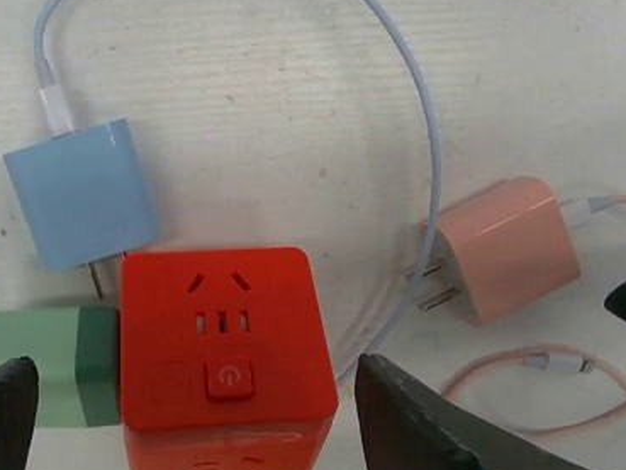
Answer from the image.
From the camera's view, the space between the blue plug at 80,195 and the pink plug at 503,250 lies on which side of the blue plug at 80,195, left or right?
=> Right.
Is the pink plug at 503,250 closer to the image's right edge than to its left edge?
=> Yes.
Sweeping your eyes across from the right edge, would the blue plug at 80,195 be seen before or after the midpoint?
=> After.
